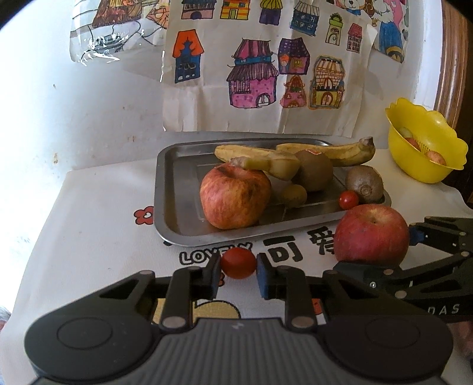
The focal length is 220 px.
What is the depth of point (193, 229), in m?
0.210
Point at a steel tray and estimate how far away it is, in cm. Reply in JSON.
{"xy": [165, 207], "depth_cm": 21.7}
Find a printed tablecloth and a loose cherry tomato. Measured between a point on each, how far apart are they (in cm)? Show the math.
Printed tablecloth: pixel (97, 237), depth ~ 19.0 cm
Loose cherry tomato: pixel (238, 263), depth ~ 14.3 cm
Difference in the image plane ~ 14.5 cm
Depth difference = 19.0 - 14.3 = 4.7 cm
Total distance = sqrt(difference in the image plane**2 + depth difference**2) = sqrt(14.5**2 + 4.7**2) = 15.2 cm
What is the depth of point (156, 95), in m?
0.276
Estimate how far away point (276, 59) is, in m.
0.280
